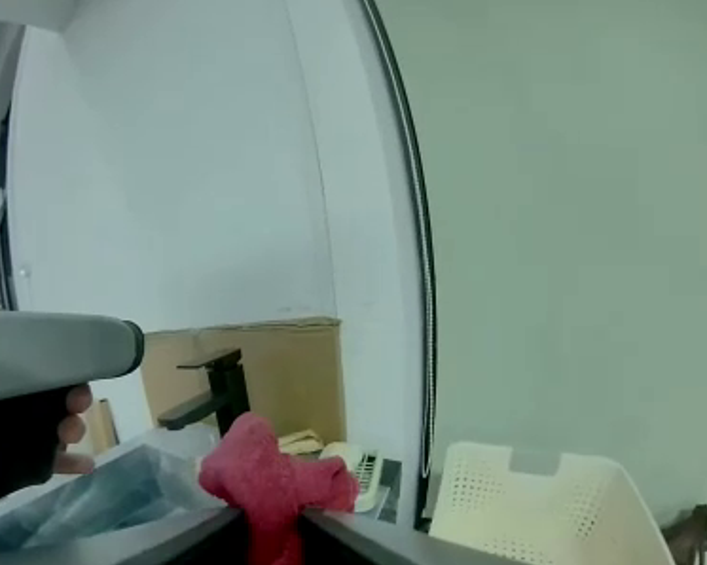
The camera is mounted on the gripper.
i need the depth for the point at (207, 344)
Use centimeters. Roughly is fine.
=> 51 cm
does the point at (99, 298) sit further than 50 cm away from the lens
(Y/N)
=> Y
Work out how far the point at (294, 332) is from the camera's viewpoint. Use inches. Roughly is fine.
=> 17 in
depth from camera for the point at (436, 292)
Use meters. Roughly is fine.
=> 0.58 m
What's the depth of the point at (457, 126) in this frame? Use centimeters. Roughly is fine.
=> 57 cm
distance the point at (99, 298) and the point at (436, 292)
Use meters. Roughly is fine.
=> 0.99 m
